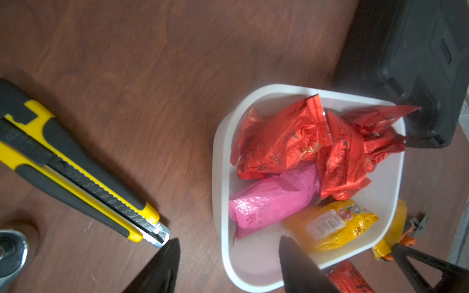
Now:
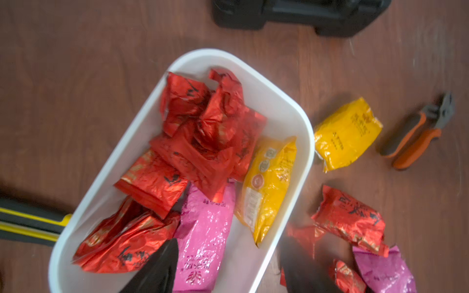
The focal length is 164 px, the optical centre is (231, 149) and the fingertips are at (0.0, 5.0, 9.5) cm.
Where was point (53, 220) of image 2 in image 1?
[131, 204]
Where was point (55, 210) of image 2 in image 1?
[136, 194]
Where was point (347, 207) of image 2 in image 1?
[355, 280]
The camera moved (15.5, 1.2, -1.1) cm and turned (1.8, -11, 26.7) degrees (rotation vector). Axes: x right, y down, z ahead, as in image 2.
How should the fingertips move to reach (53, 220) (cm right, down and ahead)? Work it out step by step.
In image 1: (131, 204)
Lens distortion: small
Without the rotation = (131, 204) rotated by (-1.8, 11, -26.7) degrees = (201, 235)
Parallax in x = 201 − 53 = 148 px
Pixels from centre = 201 − 231 = -30 px
Depth = (focal length × move right − pixels from centre × move ahead) ÷ parallax = (164 × 15.5 − (-30) × (-1.1)) ÷ 148 = (2542 − 33) ÷ 148 = 2509 ÷ 148 = 17.0 cm
Right of the camera ≈ -18.6 cm
Down from the camera ≈ 6.9 cm
Offset = (right, down, depth) − fingertips = (-18.6, 6.9, 17.0) − (0.0, 5.0, 9.5) = (-18.6, 1.9, 7.5) cm
Between the fingers? no
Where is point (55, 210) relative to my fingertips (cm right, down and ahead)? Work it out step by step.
In image 1: (136, 194)
Lens distortion: small
Without the rotation = (136, 194) rotated by (-1.8, 11, -26.7) degrees = (201, 225)
Parallax in x = 201 − 55 = 146 px
Pixels from centre = 201 − 231 = -30 px
Depth = (focal length × move right − pixels from centre × move ahead) ÷ parallax = (164 × 15.5 − (-30) × (-1.1)) ÷ 146 = (2542 − 33) ÷ 146 = 2509 ÷ 146 = 17.2 cm
Right of the camera ≈ -18.5 cm
Down from the camera ≈ 6.0 cm
Offset = (right, down, depth) − fingertips = (-18.5, 6.0, 17.2) − (0.0, 5.0, 9.5) = (-18.5, 1.0, 7.7) cm
Between the fingers? no
